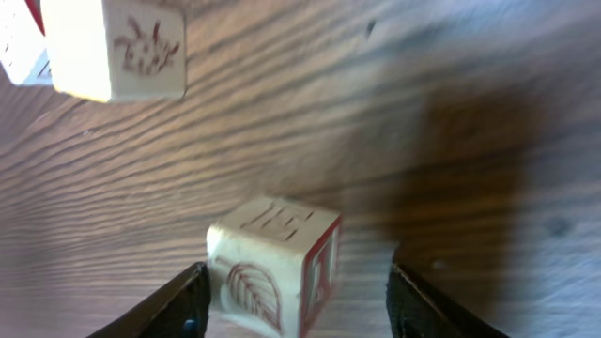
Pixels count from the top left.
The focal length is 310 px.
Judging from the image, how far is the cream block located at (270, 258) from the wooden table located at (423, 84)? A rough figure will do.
6 cm
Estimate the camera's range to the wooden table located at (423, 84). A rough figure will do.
8 cm
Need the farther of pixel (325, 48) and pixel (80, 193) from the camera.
Pixel (80, 193)
